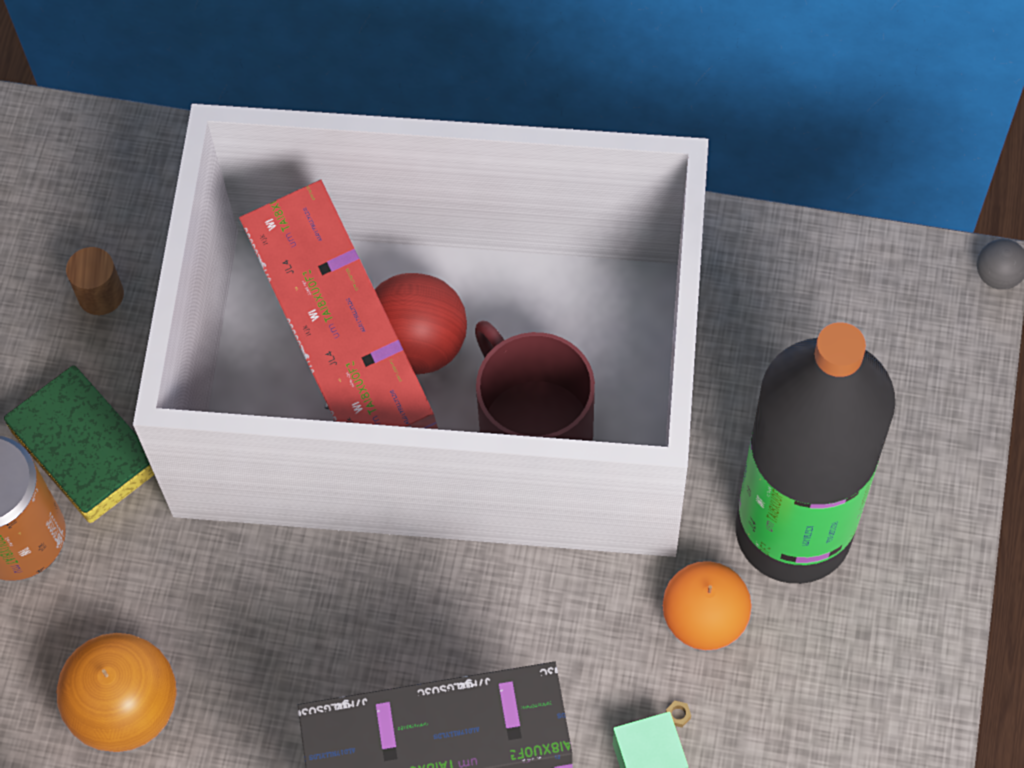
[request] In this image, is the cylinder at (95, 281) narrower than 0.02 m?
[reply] No.
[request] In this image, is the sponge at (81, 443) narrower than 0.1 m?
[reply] Yes.
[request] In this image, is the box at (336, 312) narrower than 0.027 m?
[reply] No.
